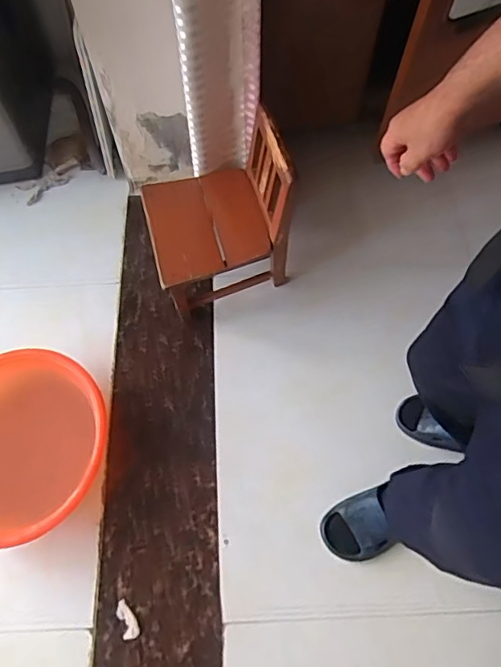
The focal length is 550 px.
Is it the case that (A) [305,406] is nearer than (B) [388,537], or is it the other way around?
(B) [388,537]

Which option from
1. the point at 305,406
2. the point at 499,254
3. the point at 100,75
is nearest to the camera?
the point at 499,254

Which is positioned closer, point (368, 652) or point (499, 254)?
point (499, 254)

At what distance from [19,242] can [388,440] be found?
48.31 inches

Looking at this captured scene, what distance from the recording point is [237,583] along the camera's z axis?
4.334 ft

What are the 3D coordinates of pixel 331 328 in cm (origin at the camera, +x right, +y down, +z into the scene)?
(21.8, -2.9, 153.9)

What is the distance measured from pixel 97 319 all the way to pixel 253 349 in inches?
17.36

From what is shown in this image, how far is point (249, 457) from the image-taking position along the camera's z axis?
1.41 metres

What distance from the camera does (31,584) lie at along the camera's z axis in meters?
1.39

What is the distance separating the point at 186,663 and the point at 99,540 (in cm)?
30.2

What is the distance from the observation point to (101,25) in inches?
46.69

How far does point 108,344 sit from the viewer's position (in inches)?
60.73

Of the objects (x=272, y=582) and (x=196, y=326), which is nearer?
(x=272, y=582)

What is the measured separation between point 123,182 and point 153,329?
56.1 centimetres

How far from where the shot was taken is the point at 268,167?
119.7 centimetres

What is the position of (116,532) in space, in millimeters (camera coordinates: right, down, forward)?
(-311, 432, 1366)

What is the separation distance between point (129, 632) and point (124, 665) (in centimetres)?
5.6

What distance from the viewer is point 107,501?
1.39 meters

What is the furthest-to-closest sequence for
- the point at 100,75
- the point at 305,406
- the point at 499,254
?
the point at 305,406
the point at 100,75
the point at 499,254

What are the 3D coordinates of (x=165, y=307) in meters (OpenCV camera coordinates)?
(-0.239, -0.084, 1.533)

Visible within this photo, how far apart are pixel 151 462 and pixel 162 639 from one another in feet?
1.12

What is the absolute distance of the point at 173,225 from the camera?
1.33 metres

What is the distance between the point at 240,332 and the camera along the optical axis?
1.52 m
